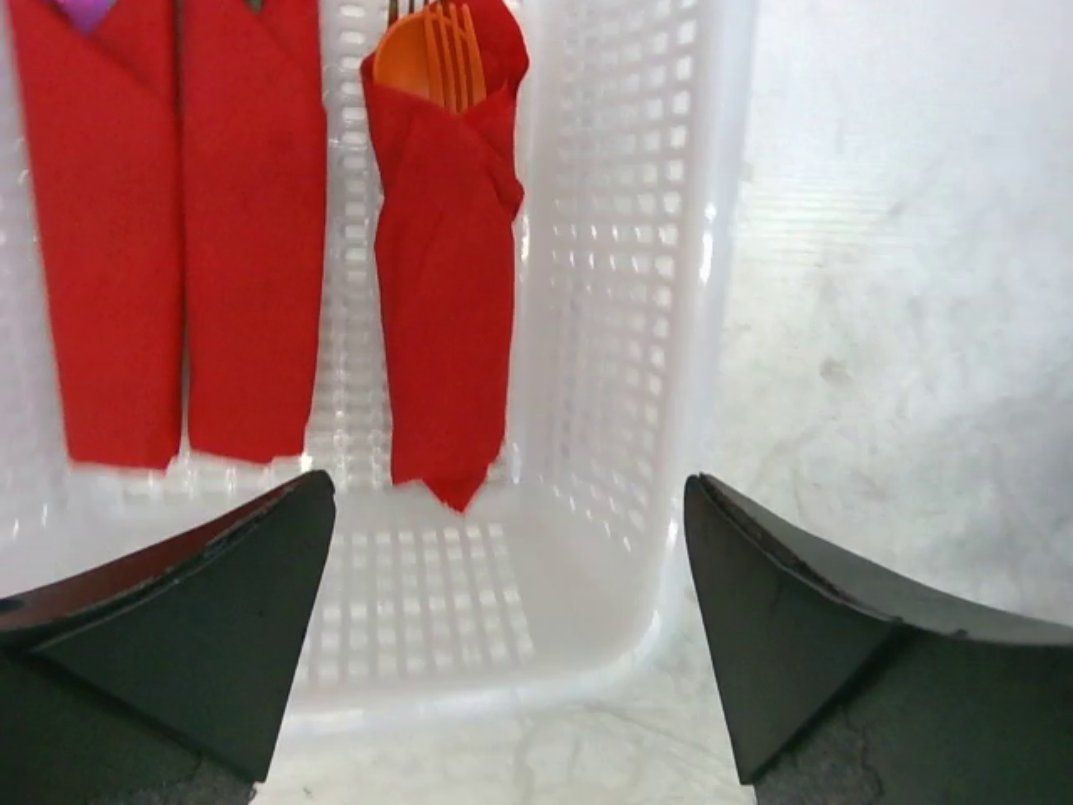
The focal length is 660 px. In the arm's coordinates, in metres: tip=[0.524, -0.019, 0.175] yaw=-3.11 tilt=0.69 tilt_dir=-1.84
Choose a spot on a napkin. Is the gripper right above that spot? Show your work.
Napkin: pixel (453, 188)
Spot straight below the gripper: (451, 382)
Offset right in the picture ≈ 0.001 m
Offset up in the picture ≈ 0.075 m
Picture right, in the arm's axes = (cos(yaw), sin(yaw)) = (cos(-3.11), sin(-3.11)) = (-1.000, -0.032)
Picture up, in the arm's axes = (-sin(yaw), cos(yaw)) = (0.032, -1.000)
Move = offset right × picture right + offset up × picture up = 0.001 × (-1.000, -0.032) + 0.075 × (0.032, -1.000) = (0.001, -0.075) m
New position = tip + move = (0.524, -0.019) + (0.001, -0.075) = (0.525, -0.094) m
Length of the move = √(0.001² + (-0.075)²) = 0.075 m
Lined up (within 0.02 m)? 0.075 ≥ 0.02, so no
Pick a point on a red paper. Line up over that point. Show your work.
Red paper: pixel (98, 91)
Spot straight below the gripper: (451, 382)
Offset right in the picture ≈ -0.119 m
Offset up in the picture ≈ 0.104 m
Picture right, in the arm's axes = (cos(yaw), sin(yaw)) = (cos(-3.11), sin(-3.11)) = (-1.000, -0.032)
Picture up, in the arm's axes = (-sin(yaw), cos(yaw)) = (0.032, -1.000)
Move = offset right × picture right + offset up × picture up = -0.119 × (-1.000, -0.032) + 0.104 × (0.032, -1.000) = (0.122, -0.100) m
New position = tip + move = (0.524, -0.019) + (0.122, -0.100) = (0.646, -0.119) m
Length of the move = √(0.122² + (-0.100)²) = 0.158 m
Lined up to begin with (within 0.02 m)? 0.158 ≥ 0.02, so no
